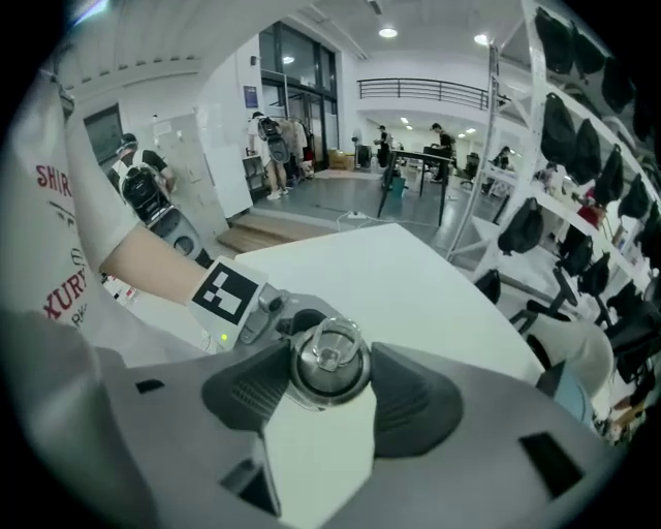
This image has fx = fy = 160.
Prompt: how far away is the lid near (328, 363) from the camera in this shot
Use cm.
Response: 9.6 cm or so.

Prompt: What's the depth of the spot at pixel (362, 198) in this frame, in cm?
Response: It's 218.2 cm away.

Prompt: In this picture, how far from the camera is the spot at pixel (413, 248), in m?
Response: Maybe 0.449 m.

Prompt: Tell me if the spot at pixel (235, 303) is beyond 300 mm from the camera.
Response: No.

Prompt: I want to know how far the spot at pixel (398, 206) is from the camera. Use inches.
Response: The spot at pixel (398, 206) sits about 79.3 in away.

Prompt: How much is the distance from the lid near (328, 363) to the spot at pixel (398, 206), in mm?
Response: The distance is about 2309 mm.

